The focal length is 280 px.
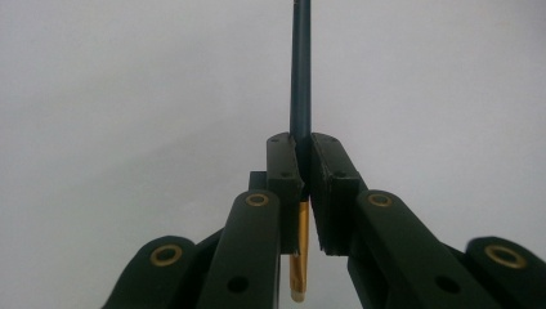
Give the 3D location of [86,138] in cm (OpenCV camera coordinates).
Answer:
(-10.6, -0.9, 15.8)

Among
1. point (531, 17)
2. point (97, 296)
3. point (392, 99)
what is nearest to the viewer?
point (97, 296)

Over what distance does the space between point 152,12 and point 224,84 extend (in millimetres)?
72

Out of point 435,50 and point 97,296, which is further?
point 435,50

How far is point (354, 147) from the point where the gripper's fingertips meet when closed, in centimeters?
7.6

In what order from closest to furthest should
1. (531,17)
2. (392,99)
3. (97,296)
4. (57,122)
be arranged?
(97,296) < (57,122) < (392,99) < (531,17)

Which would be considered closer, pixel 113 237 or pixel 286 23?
pixel 113 237

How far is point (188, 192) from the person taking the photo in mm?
156

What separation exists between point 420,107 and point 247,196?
0.529ft

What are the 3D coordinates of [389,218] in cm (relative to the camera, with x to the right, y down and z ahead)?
(2.8, 1.5, 6.7)

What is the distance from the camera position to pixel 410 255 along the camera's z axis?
0.181ft

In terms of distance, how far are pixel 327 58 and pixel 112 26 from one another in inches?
5.63

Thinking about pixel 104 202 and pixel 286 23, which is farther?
pixel 286 23

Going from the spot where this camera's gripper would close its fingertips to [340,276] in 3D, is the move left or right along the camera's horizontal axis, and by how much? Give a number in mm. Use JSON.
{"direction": "right", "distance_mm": 27}

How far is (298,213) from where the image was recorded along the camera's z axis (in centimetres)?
7.9

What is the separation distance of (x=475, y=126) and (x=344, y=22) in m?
0.12

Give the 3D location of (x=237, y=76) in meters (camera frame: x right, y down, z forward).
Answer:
(-0.023, -0.050, 0.180)

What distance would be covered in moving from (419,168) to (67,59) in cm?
22.8

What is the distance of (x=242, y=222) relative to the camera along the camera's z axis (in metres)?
0.07

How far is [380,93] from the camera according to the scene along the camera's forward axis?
0.19 m

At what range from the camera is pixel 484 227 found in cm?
17.0

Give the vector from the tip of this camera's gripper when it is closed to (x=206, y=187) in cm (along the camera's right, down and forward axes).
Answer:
(-4.7, 1.6, 4.6)

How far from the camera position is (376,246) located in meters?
0.06

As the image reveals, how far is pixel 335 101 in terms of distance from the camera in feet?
0.60

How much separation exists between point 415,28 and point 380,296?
20.7cm

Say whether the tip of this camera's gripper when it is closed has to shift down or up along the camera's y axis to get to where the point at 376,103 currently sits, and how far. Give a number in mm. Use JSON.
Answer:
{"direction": "up", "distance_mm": 36}

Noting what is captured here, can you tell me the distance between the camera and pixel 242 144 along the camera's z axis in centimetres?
16.7
